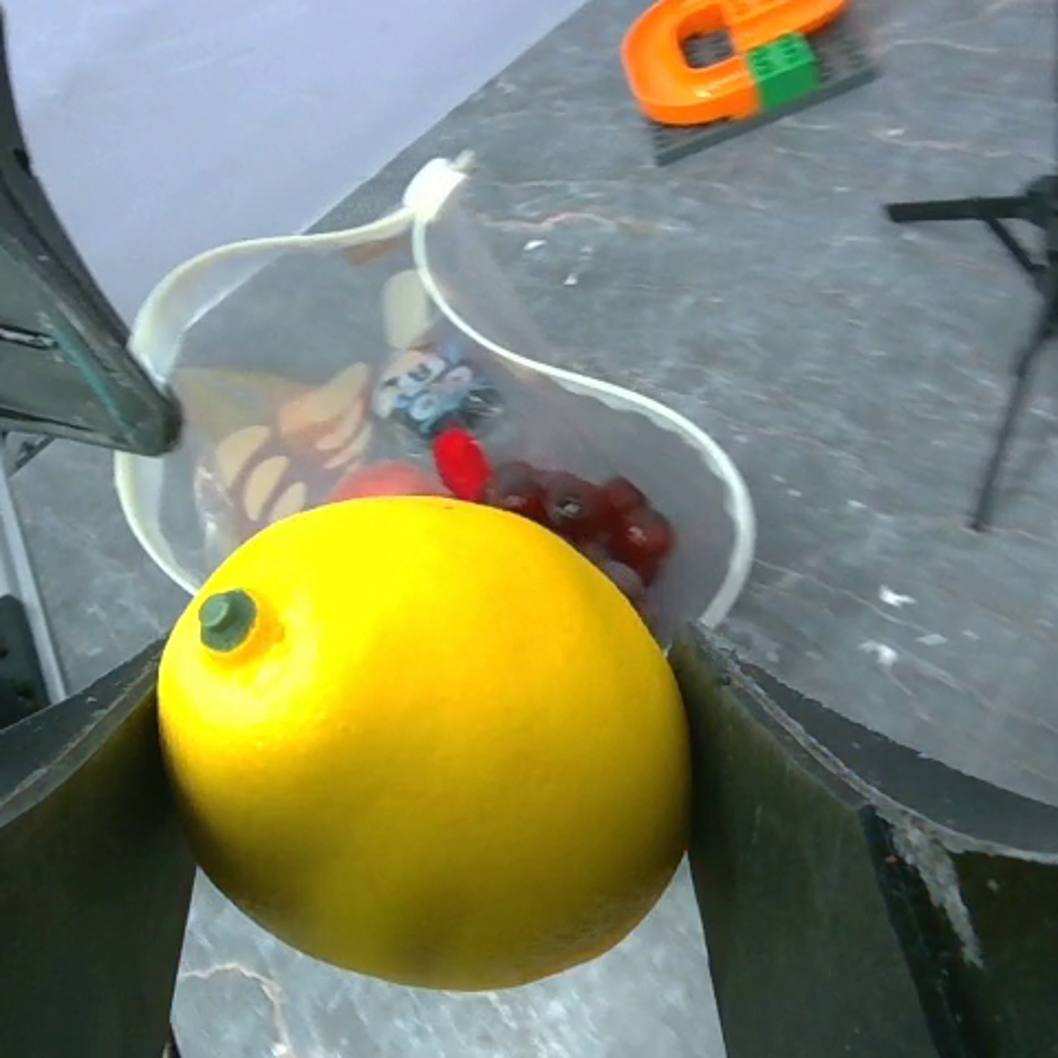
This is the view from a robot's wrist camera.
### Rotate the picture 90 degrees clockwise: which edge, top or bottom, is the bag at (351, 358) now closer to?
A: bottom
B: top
B

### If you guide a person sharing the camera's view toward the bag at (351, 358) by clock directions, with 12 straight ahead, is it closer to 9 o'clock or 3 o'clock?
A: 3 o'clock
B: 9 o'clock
B

